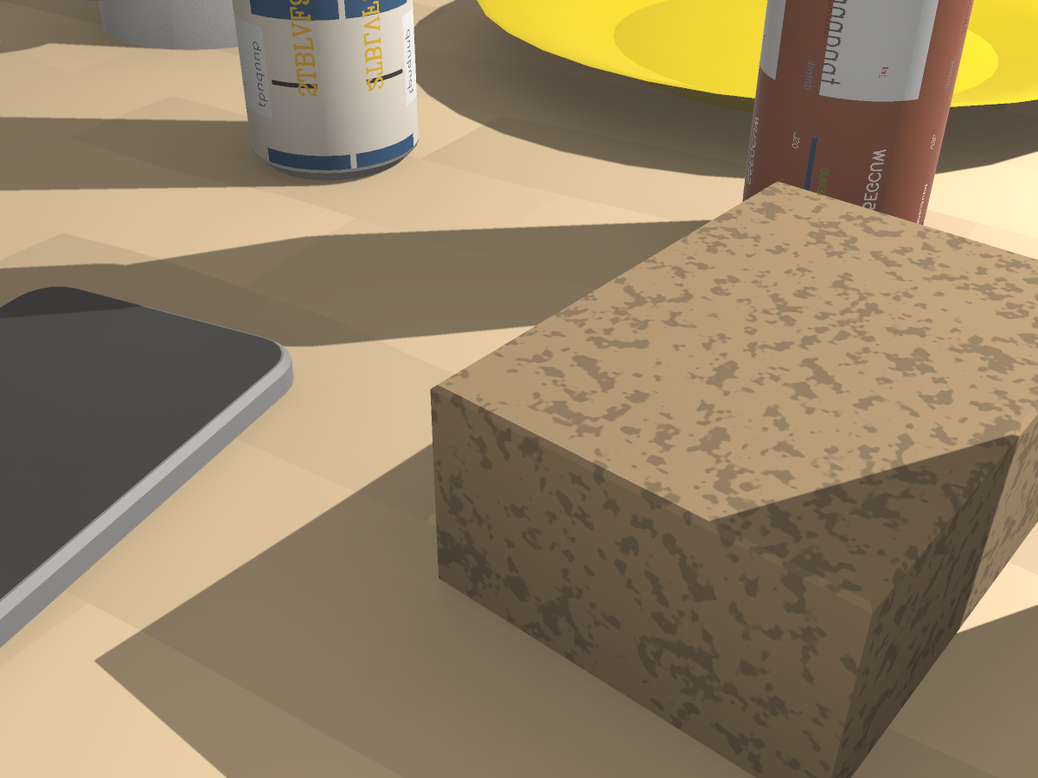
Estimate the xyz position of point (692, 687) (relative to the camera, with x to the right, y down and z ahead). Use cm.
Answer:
(2.6, 4.4, 16.7)

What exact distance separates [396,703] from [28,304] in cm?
14.7

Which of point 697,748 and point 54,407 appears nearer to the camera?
point 697,748

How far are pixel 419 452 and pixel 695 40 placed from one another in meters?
0.29

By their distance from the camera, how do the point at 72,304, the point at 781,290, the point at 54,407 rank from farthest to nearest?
the point at 72,304 → the point at 54,407 → the point at 781,290

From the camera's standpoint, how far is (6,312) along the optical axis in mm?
263

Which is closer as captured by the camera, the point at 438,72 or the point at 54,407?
the point at 54,407

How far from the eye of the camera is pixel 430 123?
1.276 ft

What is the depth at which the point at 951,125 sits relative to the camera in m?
0.39

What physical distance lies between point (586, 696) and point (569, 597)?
16mm

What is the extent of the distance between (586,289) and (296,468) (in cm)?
9.8

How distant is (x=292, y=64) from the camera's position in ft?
1.06

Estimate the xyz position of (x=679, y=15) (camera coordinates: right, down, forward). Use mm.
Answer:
(69, -160, 487)

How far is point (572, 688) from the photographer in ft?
0.59

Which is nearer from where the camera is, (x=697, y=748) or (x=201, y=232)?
(x=697, y=748)

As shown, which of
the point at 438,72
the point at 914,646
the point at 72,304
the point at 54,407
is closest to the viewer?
the point at 914,646

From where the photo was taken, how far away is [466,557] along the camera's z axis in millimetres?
192

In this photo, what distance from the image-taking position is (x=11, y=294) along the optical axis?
28.7cm

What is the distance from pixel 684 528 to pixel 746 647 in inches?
0.74

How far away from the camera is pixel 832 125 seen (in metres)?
0.27

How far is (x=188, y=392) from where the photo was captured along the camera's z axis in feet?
0.77

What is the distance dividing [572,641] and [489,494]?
2.7 cm

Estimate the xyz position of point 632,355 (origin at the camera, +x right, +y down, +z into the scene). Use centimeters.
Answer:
(1.9, -0.5, 18.6)
